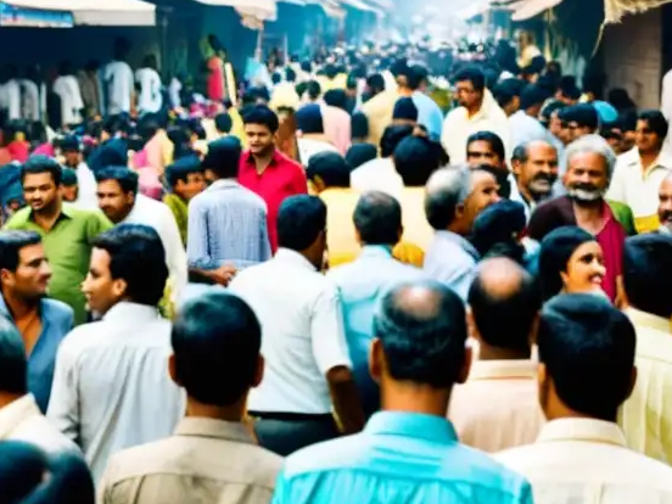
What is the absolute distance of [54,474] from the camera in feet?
7.63

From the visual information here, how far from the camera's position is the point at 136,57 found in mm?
26759

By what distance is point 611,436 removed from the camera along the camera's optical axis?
10.3 ft

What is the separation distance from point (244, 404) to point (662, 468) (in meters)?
1.00

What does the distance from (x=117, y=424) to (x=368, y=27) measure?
2901 inches

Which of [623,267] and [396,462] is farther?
[623,267]

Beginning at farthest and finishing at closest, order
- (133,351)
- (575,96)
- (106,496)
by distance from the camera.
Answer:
(575,96)
(133,351)
(106,496)

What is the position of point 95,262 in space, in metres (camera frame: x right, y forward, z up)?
(-0.76, 4.62, -0.03)

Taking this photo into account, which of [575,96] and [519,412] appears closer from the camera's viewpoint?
[519,412]

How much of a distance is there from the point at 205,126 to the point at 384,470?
42.2 ft

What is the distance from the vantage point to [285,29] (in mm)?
48185

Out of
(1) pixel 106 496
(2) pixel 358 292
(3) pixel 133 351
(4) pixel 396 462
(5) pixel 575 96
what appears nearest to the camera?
(4) pixel 396 462

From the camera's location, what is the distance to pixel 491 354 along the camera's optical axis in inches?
156

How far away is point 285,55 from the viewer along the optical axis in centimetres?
4233

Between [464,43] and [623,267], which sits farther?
[464,43]

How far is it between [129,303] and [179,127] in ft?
23.2

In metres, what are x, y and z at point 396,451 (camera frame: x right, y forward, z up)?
(0.12, 2.89, -0.39)

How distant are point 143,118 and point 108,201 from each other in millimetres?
4402

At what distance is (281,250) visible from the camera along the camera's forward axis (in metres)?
5.33

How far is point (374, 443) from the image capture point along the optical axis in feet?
9.55

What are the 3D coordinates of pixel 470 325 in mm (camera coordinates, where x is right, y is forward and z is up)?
(370, 4059, -202)

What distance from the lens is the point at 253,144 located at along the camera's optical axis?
8117 mm

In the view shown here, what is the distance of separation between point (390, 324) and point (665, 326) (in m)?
1.48
